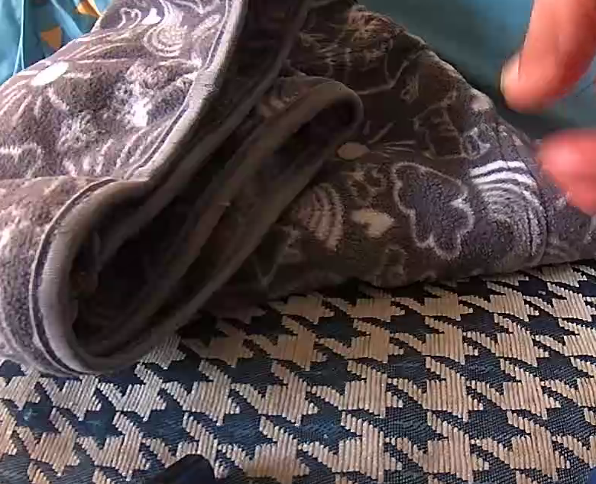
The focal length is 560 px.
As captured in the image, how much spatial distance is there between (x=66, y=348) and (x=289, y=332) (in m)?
0.085

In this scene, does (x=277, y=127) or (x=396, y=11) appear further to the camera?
(x=396, y=11)

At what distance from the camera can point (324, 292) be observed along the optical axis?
214mm

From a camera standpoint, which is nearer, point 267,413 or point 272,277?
point 267,413

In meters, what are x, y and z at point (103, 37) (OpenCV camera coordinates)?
(-0.093, -0.097, 0.246)

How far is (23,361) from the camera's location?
14.7 cm

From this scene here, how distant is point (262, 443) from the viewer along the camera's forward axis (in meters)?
0.159

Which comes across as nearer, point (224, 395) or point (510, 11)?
point (224, 395)

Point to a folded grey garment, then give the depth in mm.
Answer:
[213,147], 186 mm

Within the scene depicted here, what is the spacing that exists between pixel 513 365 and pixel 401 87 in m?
0.139

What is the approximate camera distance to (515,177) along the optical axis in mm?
204

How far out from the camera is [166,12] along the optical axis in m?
0.246

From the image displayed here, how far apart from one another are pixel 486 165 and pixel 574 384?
9.2 cm

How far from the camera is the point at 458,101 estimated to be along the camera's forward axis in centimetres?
23.3

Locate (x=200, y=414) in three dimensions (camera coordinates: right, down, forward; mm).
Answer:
(-31, 52, 170)

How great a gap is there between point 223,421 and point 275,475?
0.026 m

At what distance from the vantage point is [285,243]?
0.198 meters

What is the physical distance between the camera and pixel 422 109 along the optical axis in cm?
24.2
